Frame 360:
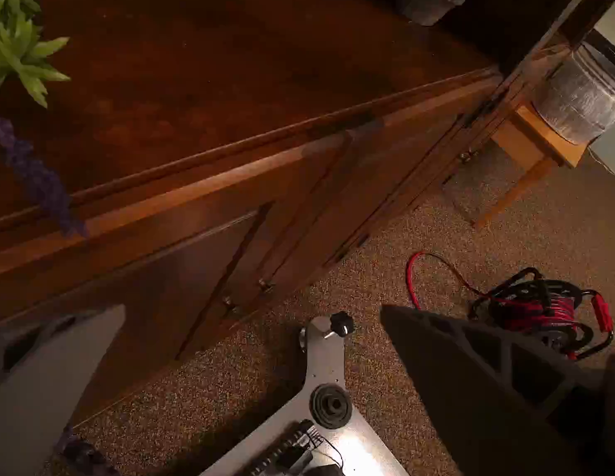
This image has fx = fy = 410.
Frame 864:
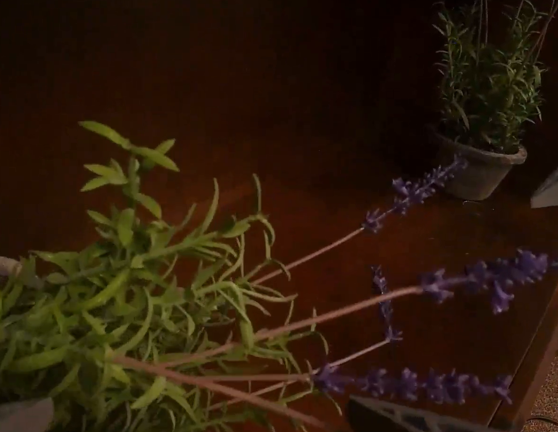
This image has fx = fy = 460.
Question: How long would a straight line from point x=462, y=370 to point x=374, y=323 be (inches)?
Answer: 2.4 inches

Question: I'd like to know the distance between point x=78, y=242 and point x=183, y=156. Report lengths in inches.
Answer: 4.5 inches

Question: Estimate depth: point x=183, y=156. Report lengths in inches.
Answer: 15.0 inches

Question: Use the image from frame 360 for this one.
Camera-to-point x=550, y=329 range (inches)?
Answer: 46.0 inches

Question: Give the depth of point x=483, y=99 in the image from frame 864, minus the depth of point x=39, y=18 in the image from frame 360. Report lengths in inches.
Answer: 7.2 inches

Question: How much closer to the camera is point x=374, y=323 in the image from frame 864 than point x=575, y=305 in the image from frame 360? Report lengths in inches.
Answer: 37.0 inches

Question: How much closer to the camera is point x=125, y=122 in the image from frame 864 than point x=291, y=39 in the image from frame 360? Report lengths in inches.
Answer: 2.6 inches

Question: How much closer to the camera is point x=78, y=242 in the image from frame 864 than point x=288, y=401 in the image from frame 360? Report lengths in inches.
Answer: 22.4 inches

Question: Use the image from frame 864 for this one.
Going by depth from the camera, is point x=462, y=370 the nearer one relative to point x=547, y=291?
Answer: yes

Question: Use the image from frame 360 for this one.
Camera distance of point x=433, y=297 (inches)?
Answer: 53.8 inches

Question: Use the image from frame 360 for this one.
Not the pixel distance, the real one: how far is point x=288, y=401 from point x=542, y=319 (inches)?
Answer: 29.8 inches

